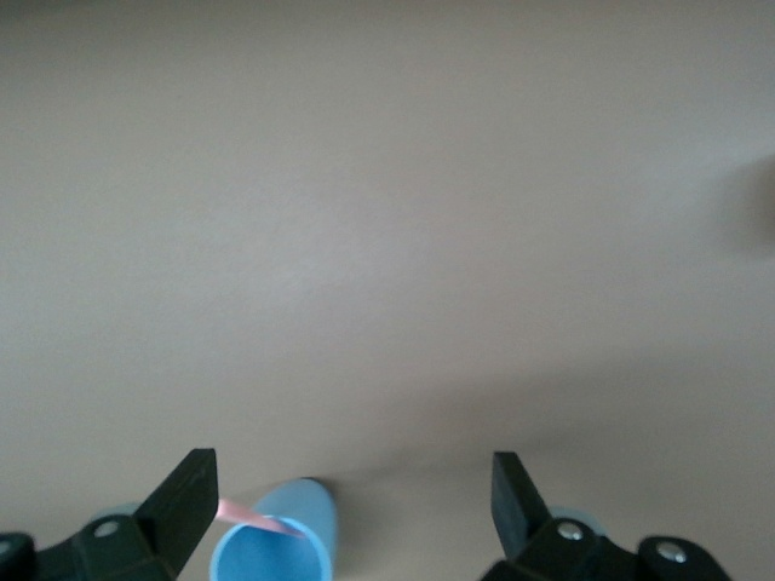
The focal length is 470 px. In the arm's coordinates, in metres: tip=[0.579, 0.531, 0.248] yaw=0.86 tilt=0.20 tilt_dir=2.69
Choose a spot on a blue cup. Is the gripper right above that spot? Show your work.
Blue cup: pixel (251, 553)
Spot straight below the gripper: (391, 381)
Gap right in the image ≈ -0.108 m
Gap up in the image ≈ -0.125 m
Image right, in the arm's axes = (cos(yaw), sin(yaw)) = (cos(0.86), sin(0.86)) = (0.652, 0.758)
Image up, in the arm's axes = (-sin(yaw), cos(yaw)) = (-0.758, 0.652)
Move = gap right × image right + gap up × image up = -0.108 × (0.652, 0.758) + (-0.125) × (-0.758, 0.652) = (0.024, -0.163) m
New position = tip + move = (0.579, 0.531) + (0.024, -0.163) = (0.603, 0.368) m
Length of the move = √(0.024² + (-0.163)²) = 0.165 m
Lined up (within 0.02 m)? 0.165 ≥ 0.02, so no
